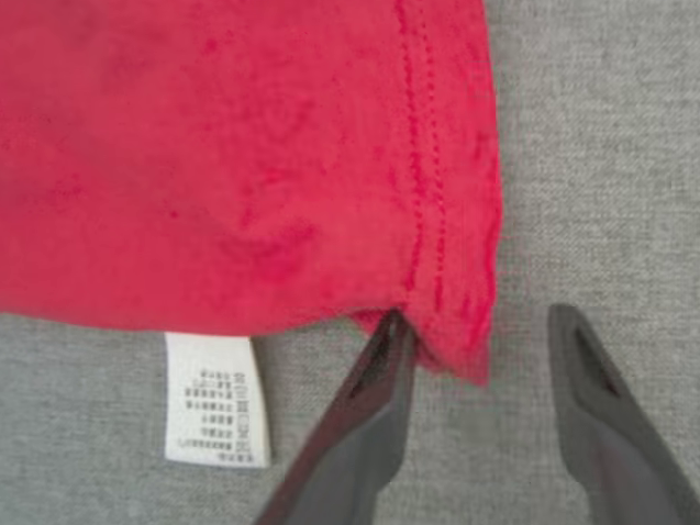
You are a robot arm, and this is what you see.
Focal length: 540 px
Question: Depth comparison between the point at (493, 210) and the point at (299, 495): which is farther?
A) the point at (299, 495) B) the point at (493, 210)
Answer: B

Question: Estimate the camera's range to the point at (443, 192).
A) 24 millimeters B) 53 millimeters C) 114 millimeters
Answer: C

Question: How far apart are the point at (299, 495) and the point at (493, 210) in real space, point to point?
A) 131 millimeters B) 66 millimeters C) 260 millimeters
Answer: B

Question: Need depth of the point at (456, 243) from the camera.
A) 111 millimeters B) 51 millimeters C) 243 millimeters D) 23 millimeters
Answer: A

